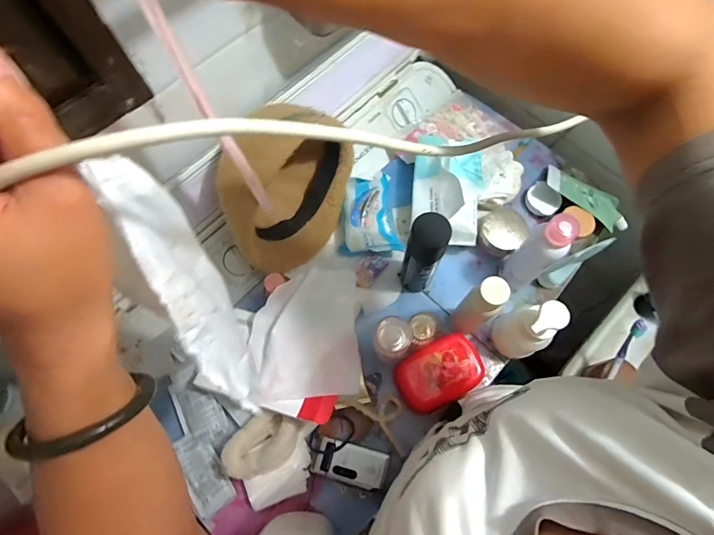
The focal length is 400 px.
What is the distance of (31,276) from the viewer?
162 mm

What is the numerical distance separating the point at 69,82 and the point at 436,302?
1.820 ft

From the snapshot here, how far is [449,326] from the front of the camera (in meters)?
0.648

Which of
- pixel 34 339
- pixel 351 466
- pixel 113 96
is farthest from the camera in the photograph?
pixel 351 466

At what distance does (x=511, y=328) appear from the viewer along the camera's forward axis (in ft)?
1.849

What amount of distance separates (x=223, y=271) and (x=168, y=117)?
0.251 m

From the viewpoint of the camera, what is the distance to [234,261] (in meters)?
0.685

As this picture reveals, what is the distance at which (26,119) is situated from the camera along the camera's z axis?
0.151m

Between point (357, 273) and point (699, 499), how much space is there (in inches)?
20.39

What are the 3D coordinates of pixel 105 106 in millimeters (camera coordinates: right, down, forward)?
(-292, -187, 474)

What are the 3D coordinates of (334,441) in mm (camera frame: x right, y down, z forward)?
(-31, 248, 574)

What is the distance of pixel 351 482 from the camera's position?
0.560 m

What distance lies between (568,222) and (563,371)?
0.406 m

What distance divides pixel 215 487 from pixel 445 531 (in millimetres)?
438

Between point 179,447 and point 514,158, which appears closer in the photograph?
point 179,447

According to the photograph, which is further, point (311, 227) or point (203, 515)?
point (311, 227)

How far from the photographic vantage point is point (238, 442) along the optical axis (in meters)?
0.557

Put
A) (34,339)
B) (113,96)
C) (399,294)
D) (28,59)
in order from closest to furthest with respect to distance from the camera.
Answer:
(34,339) < (28,59) < (113,96) < (399,294)

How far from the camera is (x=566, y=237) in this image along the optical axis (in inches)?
19.55

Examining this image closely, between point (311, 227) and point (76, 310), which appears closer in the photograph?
point (76, 310)

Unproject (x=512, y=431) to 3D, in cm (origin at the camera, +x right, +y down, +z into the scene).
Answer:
(10.6, 11.2, 27.3)

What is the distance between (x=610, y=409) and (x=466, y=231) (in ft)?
1.388

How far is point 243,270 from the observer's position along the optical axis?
696mm
